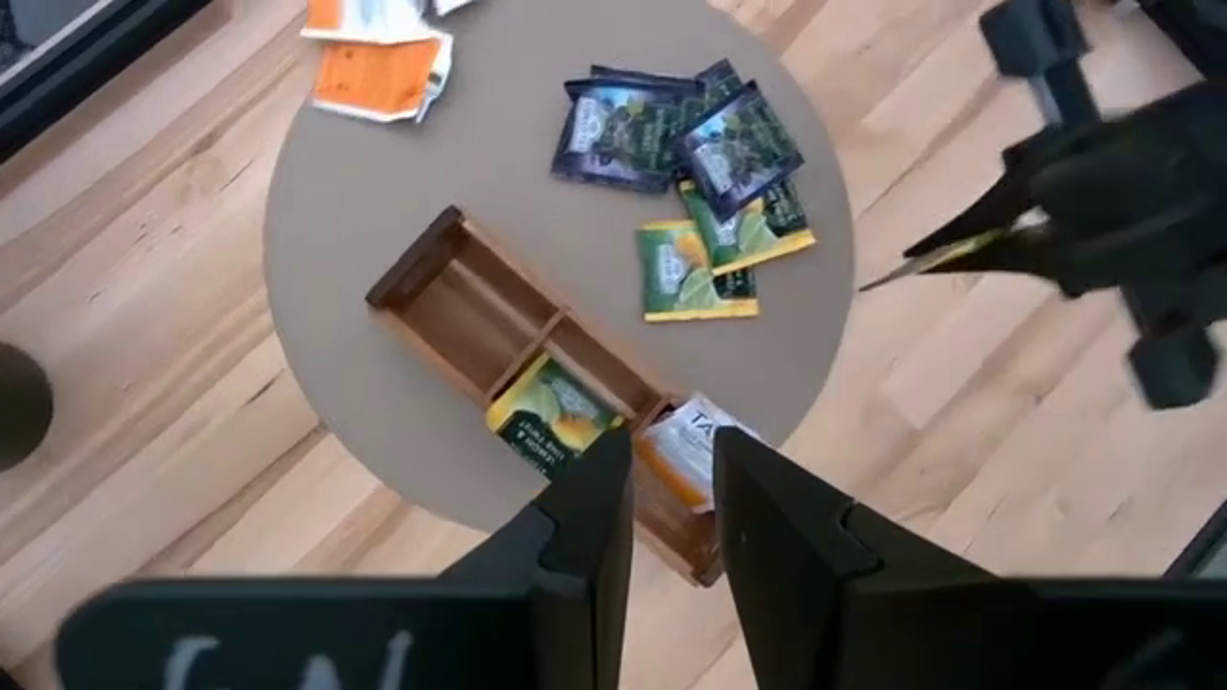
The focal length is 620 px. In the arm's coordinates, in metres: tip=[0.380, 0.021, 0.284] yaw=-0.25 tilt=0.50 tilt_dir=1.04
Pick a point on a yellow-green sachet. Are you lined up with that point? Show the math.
Yellow-green sachet: pixel (547, 411)
Spot straight below the gripper: (568, 440)
Offset right in the picture ≈ -0.015 m
Offset up in the picture ≈ 0.017 m
Picture right, in the arm's axes = (cos(yaw), sin(yaw)) = (cos(-0.25), sin(-0.25)) = (0.969, -0.247)
Picture up, in the arm's axes = (-sin(yaw), cos(yaw)) = (0.247, 0.969)
Move = offset right × picture right + offset up × picture up = -0.015 × (0.969, -0.247) + 0.017 × (0.247, 0.969) = (-0.010, 0.020) m
New position = tip + move = (0.380, 0.021) + (-0.010, 0.020) = (0.370, 0.041) m
Distance to move = √((-0.010)² + 0.020²) = 0.022 m
Lined up (within 0.02 m)? 0.022 ≥ 0.02, so no
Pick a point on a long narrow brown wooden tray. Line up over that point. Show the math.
Long narrow brown wooden tray: pixel (463, 309)
Spot straight below the gripper: (568, 440)
Offset right in the picture ≈ -0.066 m
Offset up in the picture ≈ 0.080 m
Picture right, in the arm's axes = (cos(yaw), sin(yaw)) = (cos(-0.25), sin(-0.25)) = (0.969, -0.247)
Picture up, in the arm's axes = (-sin(yaw), cos(yaw)) = (0.247, 0.969)
Move = offset right × picture right + offset up × picture up = -0.066 × (0.969, -0.247) + 0.080 × (0.247, 0.969) = (-0.044, 0.094) m
New position = tip + move = (0.380, 0.021) + (-0.044, 0.094) = (0.336, 0.115) m
Distance to move = √((-0.044)² + 0.094²) = 0.104 m
Lined up before moving (within 0.02 m)? 0.104 ≥ 0.02, so no
